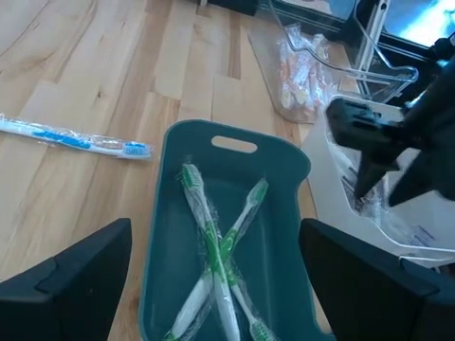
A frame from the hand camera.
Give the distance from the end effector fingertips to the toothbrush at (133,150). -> 24.1 cm
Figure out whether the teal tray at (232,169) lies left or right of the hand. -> right
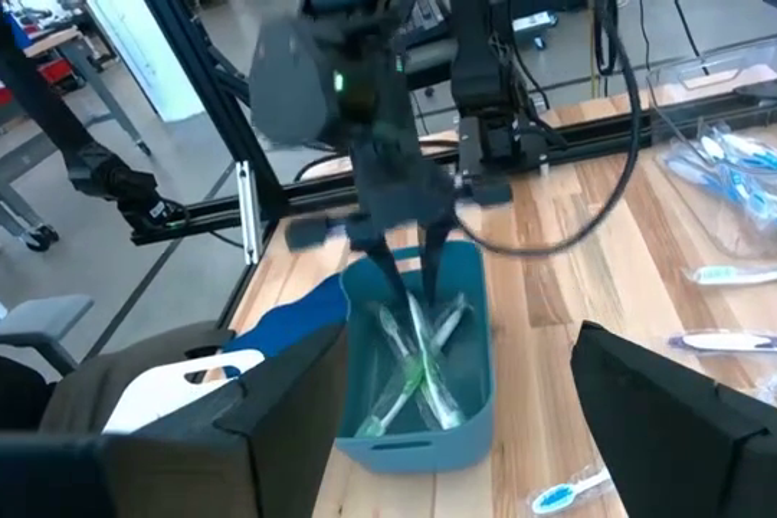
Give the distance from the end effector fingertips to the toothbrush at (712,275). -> 42.8 cm
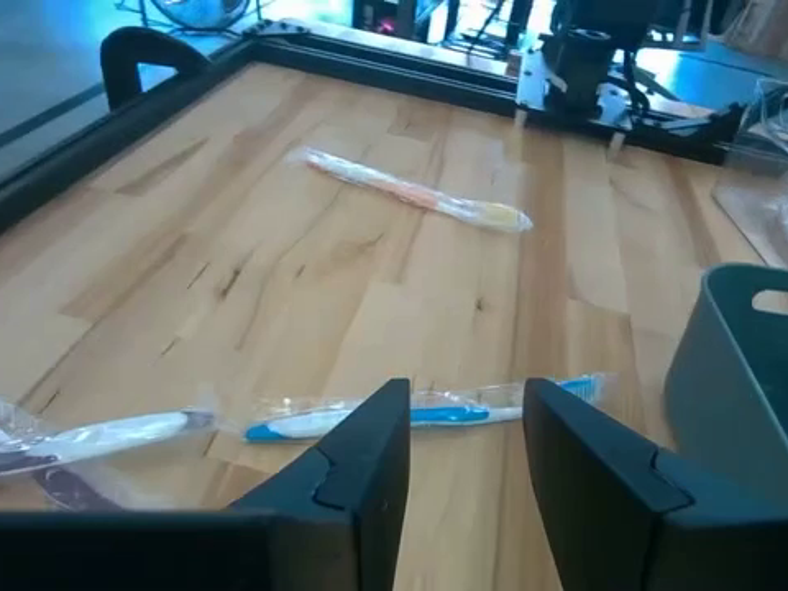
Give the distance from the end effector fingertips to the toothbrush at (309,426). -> 16.4 cm
